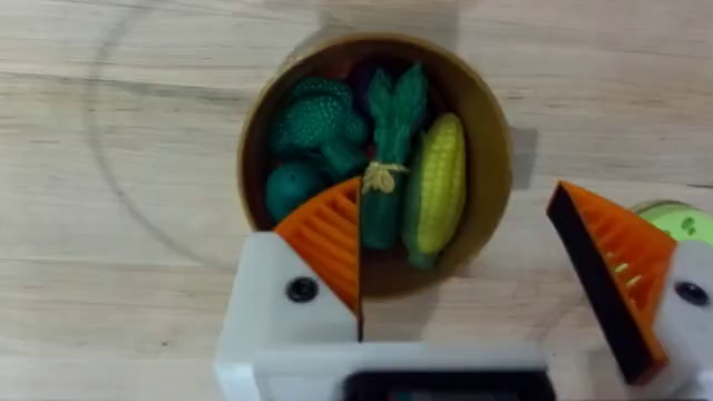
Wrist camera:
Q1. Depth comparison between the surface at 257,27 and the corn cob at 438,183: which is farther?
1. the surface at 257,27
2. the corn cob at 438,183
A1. 1.

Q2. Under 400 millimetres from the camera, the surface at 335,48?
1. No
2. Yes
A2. 2.

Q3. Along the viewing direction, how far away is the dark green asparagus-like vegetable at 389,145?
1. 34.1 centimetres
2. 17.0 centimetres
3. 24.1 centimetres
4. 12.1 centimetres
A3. 3.

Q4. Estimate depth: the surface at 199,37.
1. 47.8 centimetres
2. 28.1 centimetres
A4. 2.

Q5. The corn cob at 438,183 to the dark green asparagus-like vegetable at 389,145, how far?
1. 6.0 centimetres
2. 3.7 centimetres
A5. 2.

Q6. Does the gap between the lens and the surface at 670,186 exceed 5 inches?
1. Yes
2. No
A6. 1.

